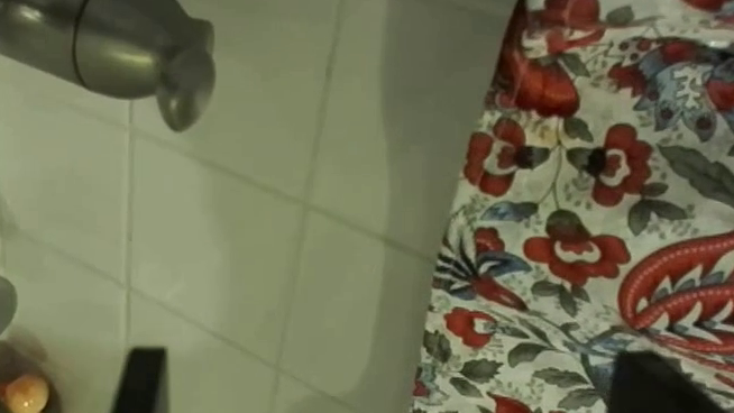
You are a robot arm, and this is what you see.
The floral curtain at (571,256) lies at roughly 0.26 meters from the camera.
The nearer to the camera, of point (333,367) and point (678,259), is point (678,259).
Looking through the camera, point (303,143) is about 0.39 meters away.
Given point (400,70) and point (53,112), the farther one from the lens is point (53,112).
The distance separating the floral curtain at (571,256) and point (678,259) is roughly 0.03 meters.
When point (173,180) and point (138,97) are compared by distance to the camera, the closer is point (138,97).
